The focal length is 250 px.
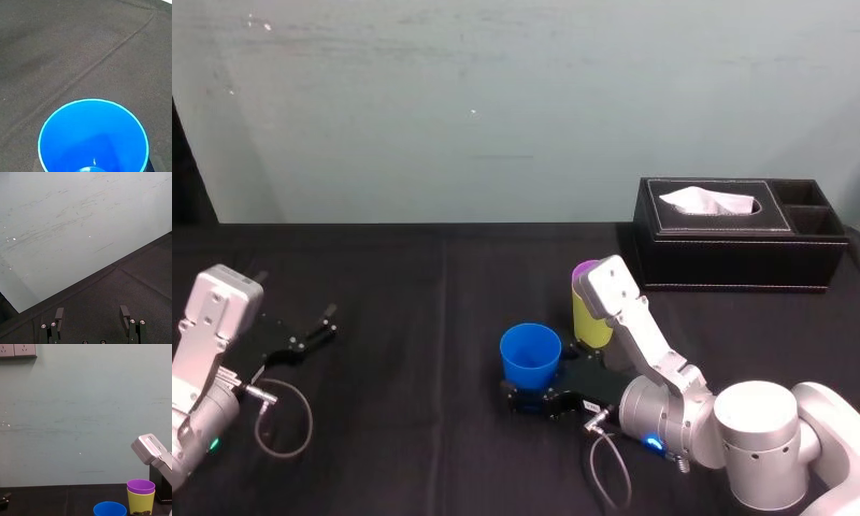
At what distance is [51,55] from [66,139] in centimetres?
16.5

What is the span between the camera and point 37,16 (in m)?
0.385

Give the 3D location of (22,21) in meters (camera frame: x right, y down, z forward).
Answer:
(-0.098, -0.100, 0.377)

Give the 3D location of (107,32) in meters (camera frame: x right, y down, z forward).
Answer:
(0.031, -0.077, 0.356)

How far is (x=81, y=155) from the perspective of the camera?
0.204 meters

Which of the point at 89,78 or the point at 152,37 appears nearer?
the point at 89,78

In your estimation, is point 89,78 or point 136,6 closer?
point 89,78

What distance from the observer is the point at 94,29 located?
361 millimetres

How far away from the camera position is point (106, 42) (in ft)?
1.118

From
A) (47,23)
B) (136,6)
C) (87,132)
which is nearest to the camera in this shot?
(87,132)

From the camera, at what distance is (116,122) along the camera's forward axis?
0.556ft

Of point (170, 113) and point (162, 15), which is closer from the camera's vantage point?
point (170, 113)

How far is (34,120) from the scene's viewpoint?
0.829 ft

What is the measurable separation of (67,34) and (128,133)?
22.2 cm

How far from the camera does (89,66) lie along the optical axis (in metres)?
0.307

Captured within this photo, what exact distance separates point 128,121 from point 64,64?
167mm

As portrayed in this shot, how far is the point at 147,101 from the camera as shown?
270 millimetres

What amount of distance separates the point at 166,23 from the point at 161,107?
0.160 m

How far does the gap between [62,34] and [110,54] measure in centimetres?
7.9

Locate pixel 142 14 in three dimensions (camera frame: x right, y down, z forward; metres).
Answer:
(0.089, -0.113, 0.388)

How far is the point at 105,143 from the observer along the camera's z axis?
190 millimetres

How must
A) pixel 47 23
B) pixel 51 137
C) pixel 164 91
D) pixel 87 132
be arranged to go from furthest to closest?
1. pixel 47 23
2. pixel 164 91
3. pixel 87 132
4. pixel 51 137

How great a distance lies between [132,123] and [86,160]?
0.237 ft
